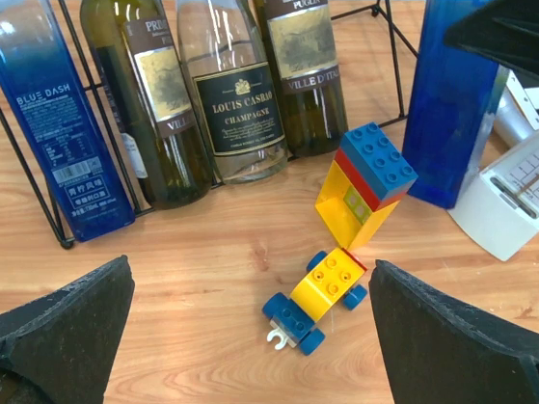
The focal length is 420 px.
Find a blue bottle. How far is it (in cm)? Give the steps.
Position in the image: (7, 8)
Edges: (15, 115), (80, 83)
Size in the image = sqrt((80 - 15)^2 + (115 - 83)^2) = 72 px
True size ≈ 5.8 cm
Depth = focal length * true size / size in the image = 420 * 5.8 / 72 = 33.8 cm
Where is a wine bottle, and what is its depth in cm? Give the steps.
Position in the image: (125, 27)
Edges: (111, 103), (183, 77)
Size in the image = sqrt((183 - 111)^2 + (103 - 77)^2) = 77 px
True size ≈ 6.9 cm
Depth = focal length * true size / size in the image = 420 * 6.9 / 77 = 37.6 cm
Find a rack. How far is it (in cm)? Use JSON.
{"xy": [378, 10], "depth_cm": 63.0}
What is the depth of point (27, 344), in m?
0.079
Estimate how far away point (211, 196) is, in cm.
47.3
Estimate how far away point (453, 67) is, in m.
0.310
